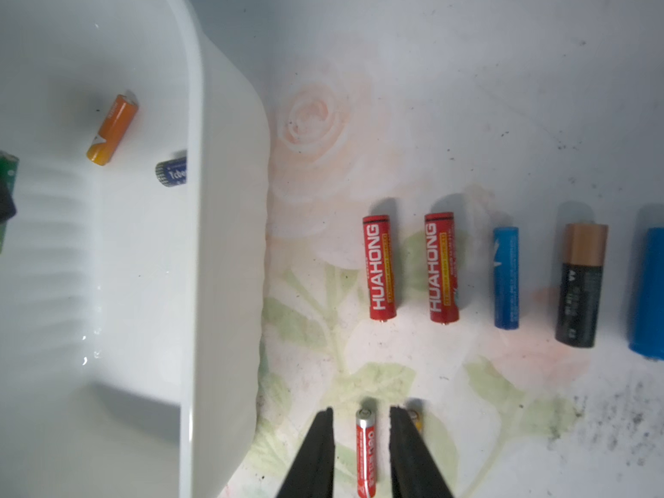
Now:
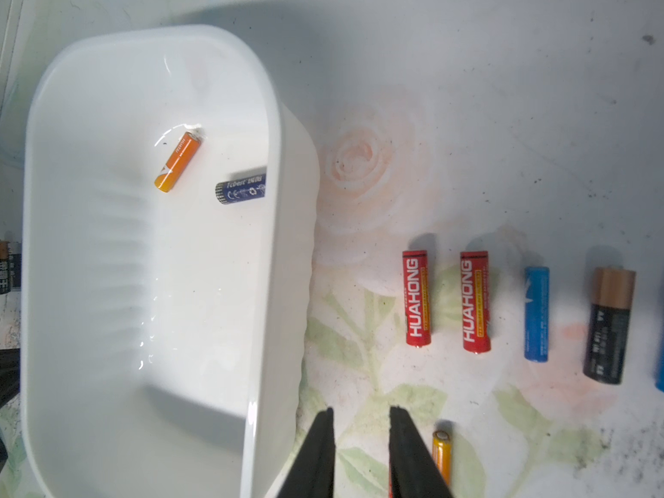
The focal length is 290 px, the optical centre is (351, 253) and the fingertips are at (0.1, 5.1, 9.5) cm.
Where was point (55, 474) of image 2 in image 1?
out of view
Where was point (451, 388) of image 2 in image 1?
[420, 364]
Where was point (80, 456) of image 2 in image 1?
[10, 466]
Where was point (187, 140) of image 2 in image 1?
[121, 104]
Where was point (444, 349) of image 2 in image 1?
[411, 323]
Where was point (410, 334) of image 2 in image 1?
[373, 308]
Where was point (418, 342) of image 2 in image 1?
[382, 316]
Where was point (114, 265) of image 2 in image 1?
[46, 250]
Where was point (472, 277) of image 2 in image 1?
[437, 241]
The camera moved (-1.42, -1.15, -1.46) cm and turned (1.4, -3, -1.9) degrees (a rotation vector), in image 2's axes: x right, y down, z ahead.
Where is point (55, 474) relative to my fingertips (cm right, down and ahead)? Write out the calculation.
In image 1: out of view, so can't triangulate
Estimated depth ≈ 17.2 cm
Right of the camera ≈ -17.7 cm
Down from the camera ≈ 12.3 cm
From the fingertips = (right, down, depth) − fingertips = (-17.7, 12.3, 17.2) − (0.1, 5.1, 9.5) = (-17.8, 7.2, 7.7) cm
Between the fingers? no
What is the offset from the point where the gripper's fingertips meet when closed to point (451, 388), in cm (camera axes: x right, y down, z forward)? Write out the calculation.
In image 1: (420, 364)
Lens distortion: small
Corrected for the turn = (420, 364) rotated by (-1.4, 3, 1.9) degrees = (433, 376)
Shift in x = 433 − 451 = -18 px
Pixels from centre = 433 − 351 = 82 px
Depth = (focal length × move right − pixels from centre × move ahead) / shift = (290 × (-1.42) − 82 × (-1.46)) / (-18) = (-411.8 − (-119.72)) / (-18) = -292.08 / (-18) = 16.2 cm
Right of the camera ≈ 5.6 cm
Down from the camera ≈ 7.1 cm
From the fingertips = (right, down, depth) − fingertips = (5.6, 7.1, 16.2) − (0.1, 5.1, 9.5) = (5.5, 2.0, 6.7) cm
Between the fingers? no
